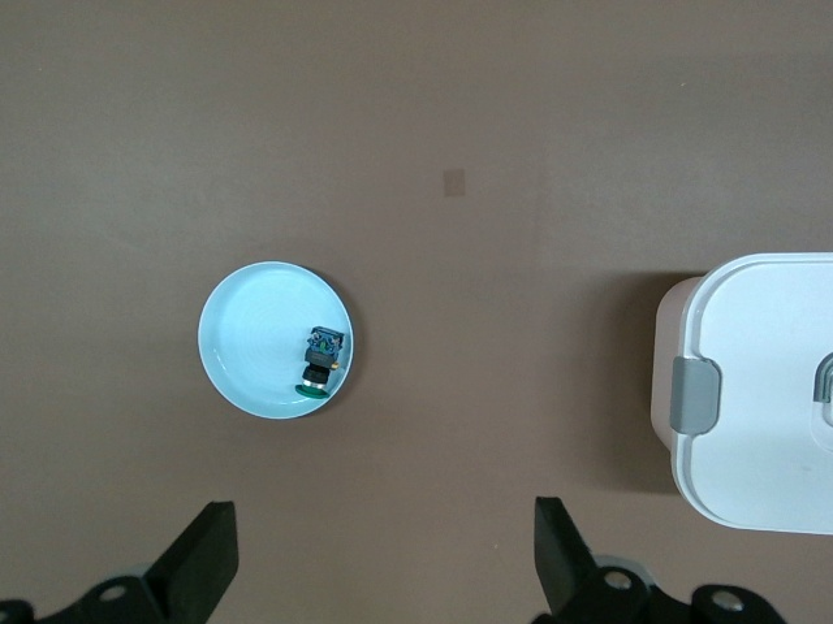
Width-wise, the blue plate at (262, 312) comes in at 0.184 meters.
